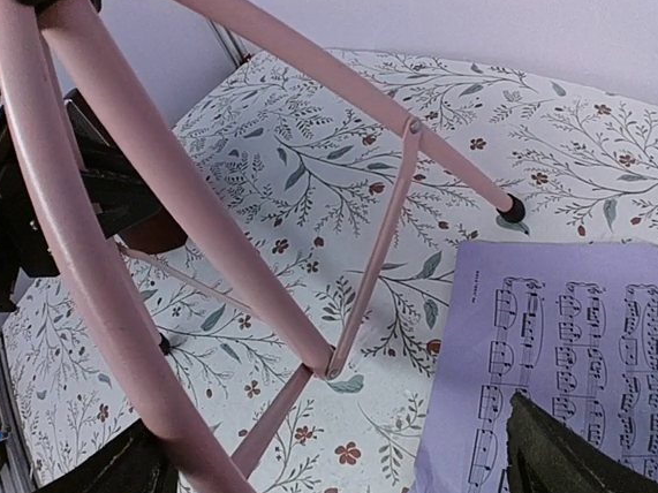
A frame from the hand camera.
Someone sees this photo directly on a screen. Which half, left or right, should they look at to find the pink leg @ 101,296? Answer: left
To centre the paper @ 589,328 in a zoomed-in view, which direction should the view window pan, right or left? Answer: right
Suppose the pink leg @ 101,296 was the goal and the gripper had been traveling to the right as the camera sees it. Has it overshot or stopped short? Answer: overshot
